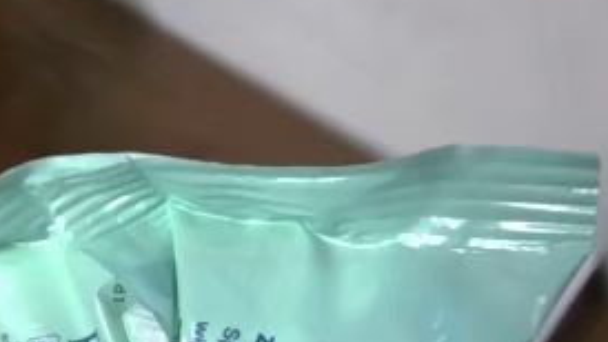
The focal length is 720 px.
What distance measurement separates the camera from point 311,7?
0.609 meters

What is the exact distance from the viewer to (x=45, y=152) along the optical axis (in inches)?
24.99

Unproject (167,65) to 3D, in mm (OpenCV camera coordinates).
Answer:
(-139, -105, 726)

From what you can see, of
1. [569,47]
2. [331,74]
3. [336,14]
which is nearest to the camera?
[569,47]

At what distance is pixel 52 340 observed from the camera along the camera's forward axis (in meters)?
0.088

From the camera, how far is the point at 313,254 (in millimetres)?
87

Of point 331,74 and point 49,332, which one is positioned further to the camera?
point 331,74

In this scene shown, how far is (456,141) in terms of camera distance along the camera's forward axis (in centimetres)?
58.3

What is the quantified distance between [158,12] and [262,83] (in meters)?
0.146

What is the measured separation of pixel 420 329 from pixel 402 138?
0.549m

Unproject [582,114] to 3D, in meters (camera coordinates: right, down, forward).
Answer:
(0.181, -0.036, 0.496)

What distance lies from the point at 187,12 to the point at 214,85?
8.3 centimetres

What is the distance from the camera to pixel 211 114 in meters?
0.678

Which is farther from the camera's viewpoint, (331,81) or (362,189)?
(331,81)

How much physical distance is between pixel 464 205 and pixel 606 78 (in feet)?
1.384

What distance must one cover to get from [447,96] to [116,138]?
0.293 meters

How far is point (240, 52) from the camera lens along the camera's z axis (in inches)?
27.67

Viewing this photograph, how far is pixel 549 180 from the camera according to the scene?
88 millimetres

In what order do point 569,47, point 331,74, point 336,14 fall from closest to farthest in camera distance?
point 569,47, point 336,14, point 331,74

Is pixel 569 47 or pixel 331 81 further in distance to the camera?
pixel 331 81

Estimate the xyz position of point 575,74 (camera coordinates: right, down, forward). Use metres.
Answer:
(0.172, -0.061, 0.483)

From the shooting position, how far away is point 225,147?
2.128 ft
